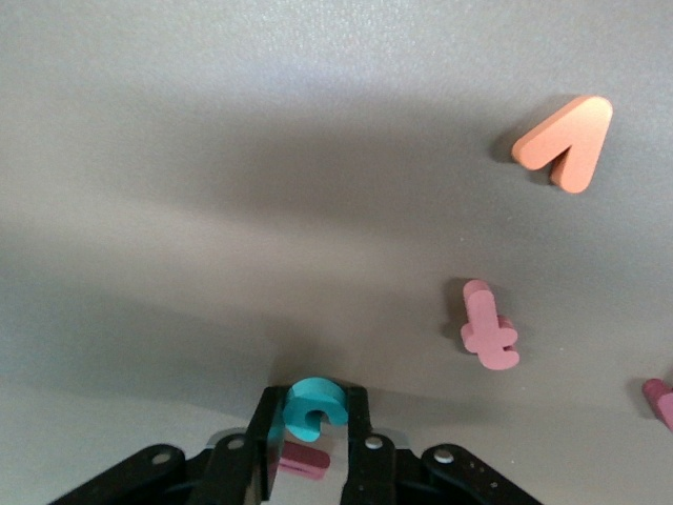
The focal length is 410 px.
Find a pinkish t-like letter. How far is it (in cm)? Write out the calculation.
Pixel: (487, 326)
Edge pixels: (463, 341), (502, 317)
Size in pixels = sqrt((502 - 463)**2 + (341 - 317)**2) = 46 px
Actual size ~ 1.6 cm
Distance from the camera = focal length * actual size / size in pixels = 410 * 1.6 / 46 = 14.3 cm
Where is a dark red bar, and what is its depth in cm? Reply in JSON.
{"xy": [305, 460], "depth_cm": 16.6}
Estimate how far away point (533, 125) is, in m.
0.115
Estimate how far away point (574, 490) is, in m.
0.175
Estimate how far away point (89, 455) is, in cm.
17.5
